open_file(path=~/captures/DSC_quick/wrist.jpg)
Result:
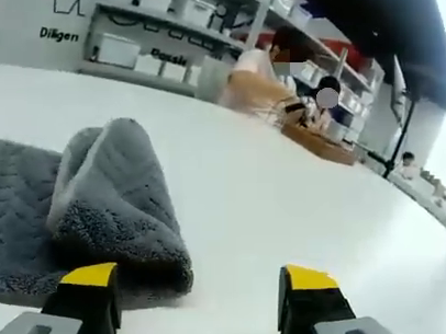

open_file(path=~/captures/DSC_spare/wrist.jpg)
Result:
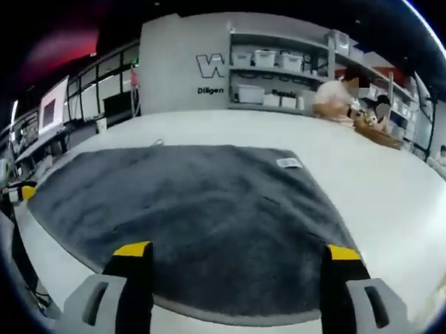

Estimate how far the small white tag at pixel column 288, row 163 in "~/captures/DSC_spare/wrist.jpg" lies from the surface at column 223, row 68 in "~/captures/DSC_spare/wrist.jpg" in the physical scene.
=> 269.9 centimeters
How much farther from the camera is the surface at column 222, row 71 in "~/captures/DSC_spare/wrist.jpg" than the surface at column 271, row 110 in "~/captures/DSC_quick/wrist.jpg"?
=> 119.8 centimeters
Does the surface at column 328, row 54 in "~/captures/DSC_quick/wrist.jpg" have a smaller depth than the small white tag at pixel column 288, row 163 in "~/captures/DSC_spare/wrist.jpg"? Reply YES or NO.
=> NO
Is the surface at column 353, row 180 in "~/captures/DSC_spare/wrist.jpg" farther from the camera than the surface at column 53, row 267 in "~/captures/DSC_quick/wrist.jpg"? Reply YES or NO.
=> YES
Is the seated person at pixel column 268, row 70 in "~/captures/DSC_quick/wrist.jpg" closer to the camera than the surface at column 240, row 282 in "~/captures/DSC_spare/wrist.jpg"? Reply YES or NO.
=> NO
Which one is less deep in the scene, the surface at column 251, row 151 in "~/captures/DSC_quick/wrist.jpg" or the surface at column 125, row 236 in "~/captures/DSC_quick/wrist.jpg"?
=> the surface at column 125, row 236 in "~/captures/DSC_quick/wrist.jpg"
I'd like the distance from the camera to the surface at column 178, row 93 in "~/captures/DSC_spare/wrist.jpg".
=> 259.4 centimeters
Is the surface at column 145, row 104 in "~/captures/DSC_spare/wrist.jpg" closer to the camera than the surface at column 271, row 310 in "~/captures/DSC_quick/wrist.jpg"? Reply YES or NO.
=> NO
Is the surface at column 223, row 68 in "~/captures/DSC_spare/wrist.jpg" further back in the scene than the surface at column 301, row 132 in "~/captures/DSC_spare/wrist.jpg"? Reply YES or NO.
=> YES
